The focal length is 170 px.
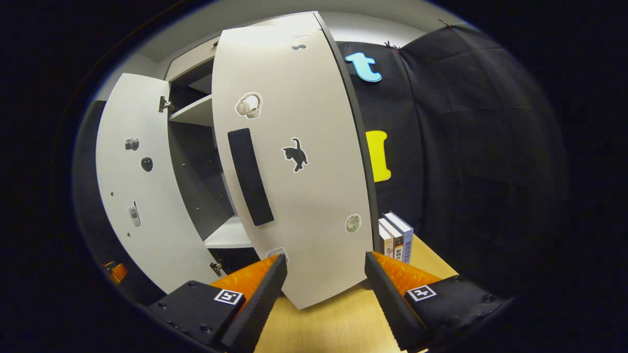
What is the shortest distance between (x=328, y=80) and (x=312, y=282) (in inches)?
19.57

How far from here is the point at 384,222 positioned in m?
0.53

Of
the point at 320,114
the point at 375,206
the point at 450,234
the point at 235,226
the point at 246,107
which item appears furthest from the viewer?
the point at 450,234

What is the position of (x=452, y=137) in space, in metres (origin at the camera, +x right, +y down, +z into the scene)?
(0.735, -0.246, 0.628)

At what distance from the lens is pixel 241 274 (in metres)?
0.09

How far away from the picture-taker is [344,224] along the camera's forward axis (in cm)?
32.7

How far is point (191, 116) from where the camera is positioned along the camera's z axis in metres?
0.39

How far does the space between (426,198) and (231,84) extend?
1.17 m

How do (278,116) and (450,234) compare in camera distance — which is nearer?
(278,116)

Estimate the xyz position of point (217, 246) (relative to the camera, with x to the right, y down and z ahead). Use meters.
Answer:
(-0.279, 0.222, 0.377)

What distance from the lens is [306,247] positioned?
0.29 m

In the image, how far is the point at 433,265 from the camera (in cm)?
44.6

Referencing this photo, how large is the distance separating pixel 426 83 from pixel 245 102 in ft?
3.36

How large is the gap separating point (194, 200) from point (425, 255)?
0.92 m

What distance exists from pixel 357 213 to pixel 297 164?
0.18 meters

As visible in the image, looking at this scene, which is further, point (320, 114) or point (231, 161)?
point (320, 114)

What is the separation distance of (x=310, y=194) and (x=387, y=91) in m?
0.89

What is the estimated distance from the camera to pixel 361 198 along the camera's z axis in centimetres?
33.7

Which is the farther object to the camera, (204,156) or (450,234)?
(450,234)

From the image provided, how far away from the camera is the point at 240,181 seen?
8.87 inches

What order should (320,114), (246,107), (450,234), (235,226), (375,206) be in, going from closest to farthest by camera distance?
(246,107), (320,114), (375,206), (235,226), (450,234)

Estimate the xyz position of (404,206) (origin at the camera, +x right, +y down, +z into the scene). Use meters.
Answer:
(0.563, 0.211, 0.907)

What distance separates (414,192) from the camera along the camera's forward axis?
91.0 cm
